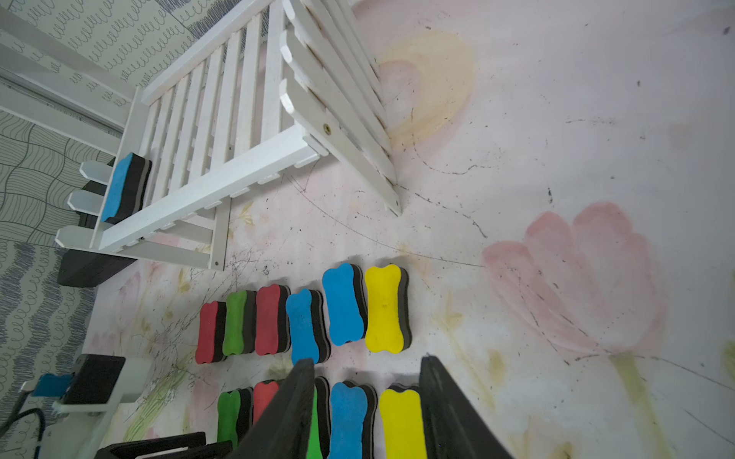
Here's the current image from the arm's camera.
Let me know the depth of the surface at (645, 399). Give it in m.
about 0.158 m
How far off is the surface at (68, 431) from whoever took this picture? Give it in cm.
about 19.1 cm
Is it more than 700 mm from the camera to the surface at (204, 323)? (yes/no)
no
